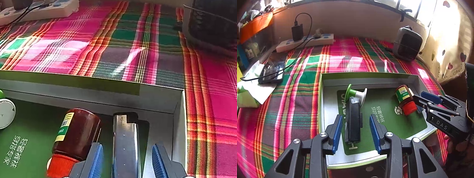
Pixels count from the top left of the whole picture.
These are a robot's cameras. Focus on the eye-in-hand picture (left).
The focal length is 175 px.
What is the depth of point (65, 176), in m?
0.105
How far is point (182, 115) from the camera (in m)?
0.135
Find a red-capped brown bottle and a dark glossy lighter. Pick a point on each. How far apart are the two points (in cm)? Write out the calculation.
Red-capped brown bottle: at (76, 138), depth ~ 11.9 cm
Dark glossy lighter: at (126, 155), depth ~ 13.2 cm
Offset in the image plane ~ 3.9 cm
Depth offset = 13.2 - 11.9 = 1.3 cm
Straight-line distance = sqrt(offset in the image plane**2 + depth offset**2) = sqrt(3.9**2 + 1.3**2) = 4.1 cm
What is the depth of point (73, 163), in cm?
11.1
